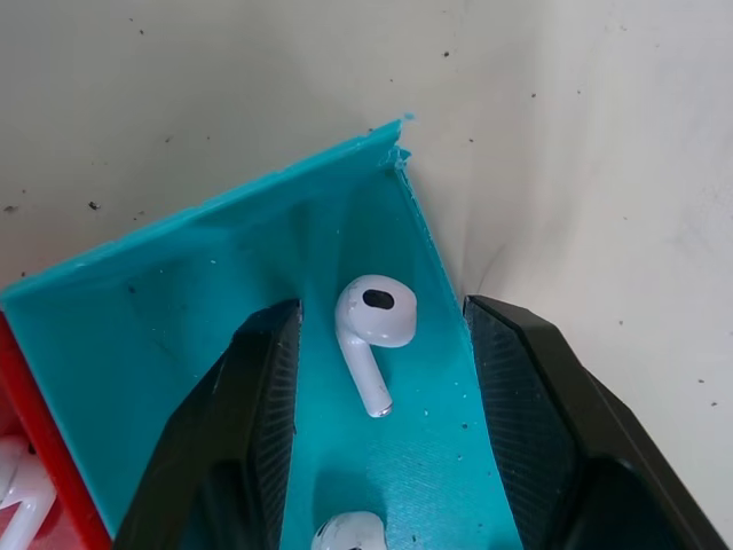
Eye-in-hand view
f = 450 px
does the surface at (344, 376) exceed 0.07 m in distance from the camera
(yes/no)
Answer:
yes
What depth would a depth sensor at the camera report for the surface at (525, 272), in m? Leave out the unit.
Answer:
0.111
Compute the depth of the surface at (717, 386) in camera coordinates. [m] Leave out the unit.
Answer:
0.118
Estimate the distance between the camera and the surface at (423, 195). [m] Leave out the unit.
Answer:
0.107
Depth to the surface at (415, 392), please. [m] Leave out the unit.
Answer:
0.108
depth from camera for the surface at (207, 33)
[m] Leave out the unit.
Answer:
0.102
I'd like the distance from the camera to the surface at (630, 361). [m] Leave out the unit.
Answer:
0.115
